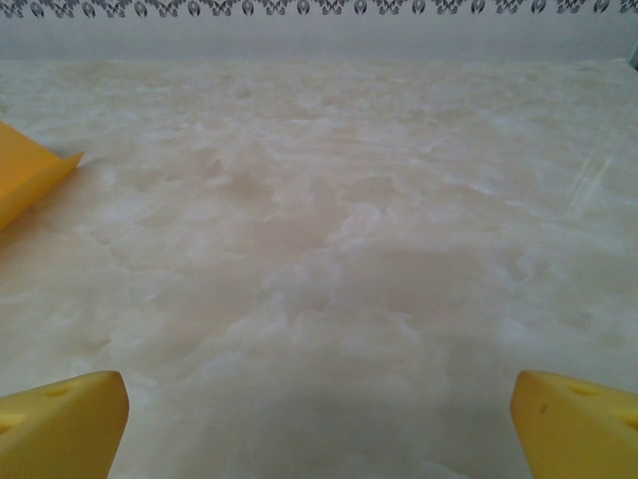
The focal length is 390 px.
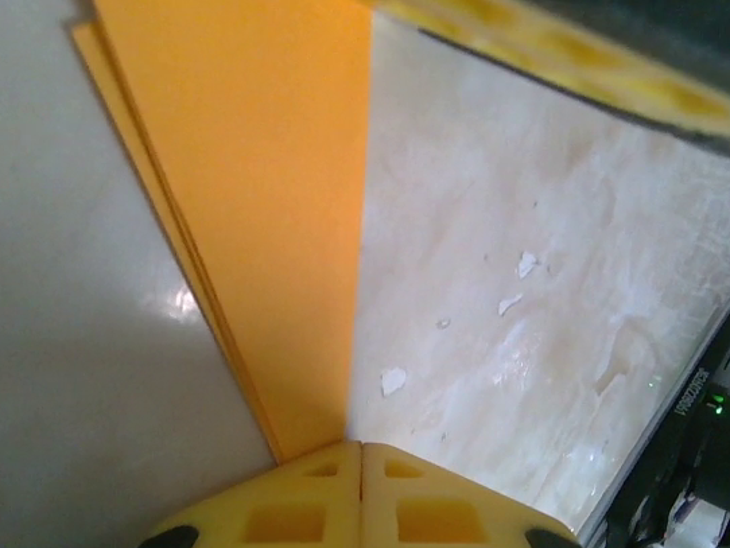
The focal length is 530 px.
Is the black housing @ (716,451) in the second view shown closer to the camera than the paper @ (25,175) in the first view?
nope

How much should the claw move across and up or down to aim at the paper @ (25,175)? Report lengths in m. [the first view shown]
0.182 m left / 0.006 m up

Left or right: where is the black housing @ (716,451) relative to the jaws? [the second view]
right

